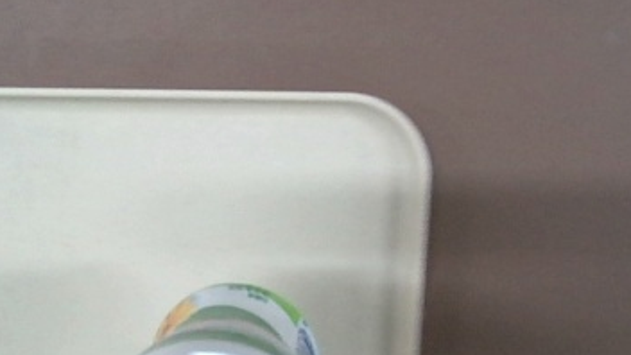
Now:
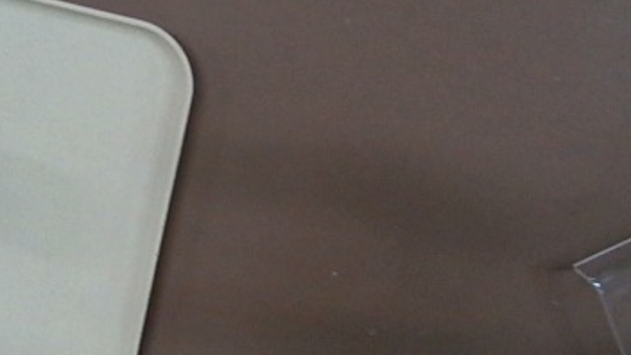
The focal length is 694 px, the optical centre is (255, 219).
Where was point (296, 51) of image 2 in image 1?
[549, 86]
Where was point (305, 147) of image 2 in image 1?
[582, 209]
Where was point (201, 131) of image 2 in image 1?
[440, 218]
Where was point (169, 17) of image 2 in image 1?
[374, 79]
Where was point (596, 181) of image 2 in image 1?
out of view
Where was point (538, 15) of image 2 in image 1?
out of view
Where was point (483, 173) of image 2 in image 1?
out of view
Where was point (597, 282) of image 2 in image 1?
out of view
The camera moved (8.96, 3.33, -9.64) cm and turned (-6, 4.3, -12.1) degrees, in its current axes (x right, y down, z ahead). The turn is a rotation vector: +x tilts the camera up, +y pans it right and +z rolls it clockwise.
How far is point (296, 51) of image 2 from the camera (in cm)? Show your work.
Match in image 1: (549, 86)
Lens distortion: small
Corrected for the turn = (549, 86) rotated by (6, -4.3, 12.1) degrees = (523, 74)
Parallax in x = 523 − 296 = 227 px
Pixels from centre = 523 − 255 = 268 px
Depth = (focal length × move right − pixels from centre × move ahead) / parallax = (694 × 8.96 − 268 × (-9.64)) / 227 = (6218.24 − (-2583.52)) / 227 = 8801.76 / 227 = 38.8 cm
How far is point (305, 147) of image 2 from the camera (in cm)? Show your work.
Match in image 1: (582, 209)
Lens distortion: small
Corrected for the turn = (582, 209) rotated by (6, -4.3, 12.1) degrees = (524, 200)
Parallax in x = 524 − 305 = 219 px
Pixels from centre = 524 − 255 = 269 px
Depth = (focal length × move right − pixels from centre × move ahead) / parallax = (694 × 8.96 − 269 × (-9.64)) / 219 = (6218.24 − (-2593.16)) / 219 = 8811.4 / 219 = 40.2 cm
